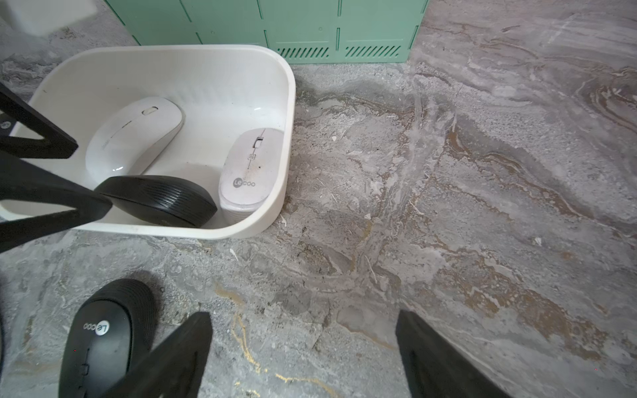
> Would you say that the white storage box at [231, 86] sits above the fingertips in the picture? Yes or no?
Yes.
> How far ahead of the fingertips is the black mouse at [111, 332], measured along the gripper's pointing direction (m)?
0.05 m from the fingertips.
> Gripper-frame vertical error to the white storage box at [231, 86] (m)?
You'd move 0.08 m up.
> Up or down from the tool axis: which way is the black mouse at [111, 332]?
In the end effector's frame, pointing straight at the black mouse at [111, 332] requires the gripper to move down.
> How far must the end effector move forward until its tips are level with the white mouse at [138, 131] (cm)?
About 17 cm.
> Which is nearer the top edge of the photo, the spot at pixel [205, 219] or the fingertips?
The spot at pixel [205, 219] is nearer the top of the photo than the fingertips.
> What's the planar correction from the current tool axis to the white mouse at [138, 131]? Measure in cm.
It's 18 cm left and 4 cm up in the gripper's frame.
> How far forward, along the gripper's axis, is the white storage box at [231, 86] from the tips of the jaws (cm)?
About 19 cm along the axis.
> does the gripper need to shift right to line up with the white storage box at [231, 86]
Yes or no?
No
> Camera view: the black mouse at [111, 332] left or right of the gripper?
I'm going with left.
